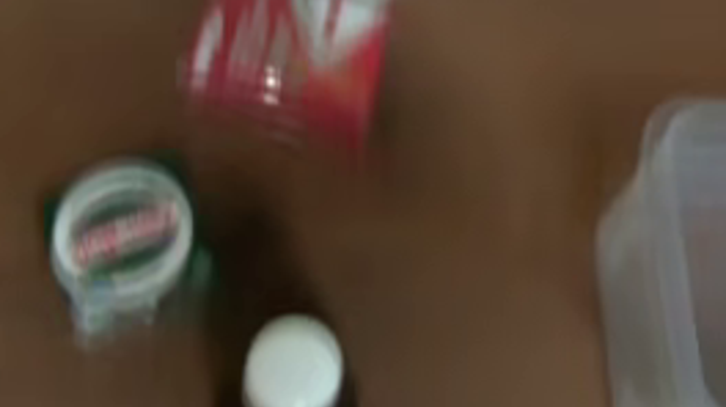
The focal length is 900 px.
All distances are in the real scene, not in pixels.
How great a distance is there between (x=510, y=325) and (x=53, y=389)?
0.20 meters

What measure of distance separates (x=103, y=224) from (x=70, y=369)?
6.2cm

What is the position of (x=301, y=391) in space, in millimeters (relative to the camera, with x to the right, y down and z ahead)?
(-19, 57, 282)

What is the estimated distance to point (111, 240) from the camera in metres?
0.38

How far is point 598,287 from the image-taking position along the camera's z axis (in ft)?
1.38

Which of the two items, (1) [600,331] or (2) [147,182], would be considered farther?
(1) [600,331]

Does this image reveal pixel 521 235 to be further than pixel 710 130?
Yes

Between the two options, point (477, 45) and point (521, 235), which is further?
point (477, 45)

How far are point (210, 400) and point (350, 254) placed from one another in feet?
0.29

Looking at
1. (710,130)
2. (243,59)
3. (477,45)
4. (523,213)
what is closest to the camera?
(710,130)

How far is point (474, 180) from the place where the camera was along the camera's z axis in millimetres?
434

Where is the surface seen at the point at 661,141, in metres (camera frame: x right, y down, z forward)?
(0.120, -0.025, 0.352)

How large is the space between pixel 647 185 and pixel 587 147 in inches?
3.50

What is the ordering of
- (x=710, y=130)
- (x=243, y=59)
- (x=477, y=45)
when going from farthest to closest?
1. (x=477, y=45)
2. (x=243, y=59)
3. (x=710, y=130)

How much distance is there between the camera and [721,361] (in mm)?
414

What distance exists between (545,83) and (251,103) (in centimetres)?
15.3

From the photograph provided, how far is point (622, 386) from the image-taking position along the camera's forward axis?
401mm

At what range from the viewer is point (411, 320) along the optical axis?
1.336 feet

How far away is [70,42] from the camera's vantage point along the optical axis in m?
0.44

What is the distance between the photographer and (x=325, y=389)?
28.3cm

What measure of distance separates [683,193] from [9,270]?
311mm

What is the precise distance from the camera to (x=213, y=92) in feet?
1.34

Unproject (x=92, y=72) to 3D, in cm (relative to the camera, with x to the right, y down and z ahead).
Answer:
(-13.0, -6.4, 43.3)
